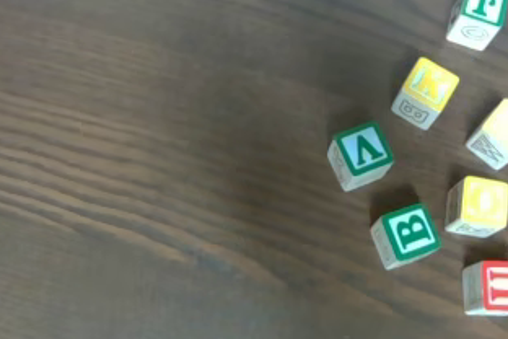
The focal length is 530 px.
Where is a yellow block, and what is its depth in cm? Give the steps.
Location: (430, 83)
Opposite edges: (410, 72), (450, 95)
Span in pixels = √((450 - 410)² + (95 - 72)²) = 46 px
Physical span ≈ 3.0 cm
Distance from the camera = focal length × physical span / span in pixels = 530 × 3.0 / 46 = 34.6 cm
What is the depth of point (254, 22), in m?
0.382
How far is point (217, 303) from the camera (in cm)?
33.1
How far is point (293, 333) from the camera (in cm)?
33.1
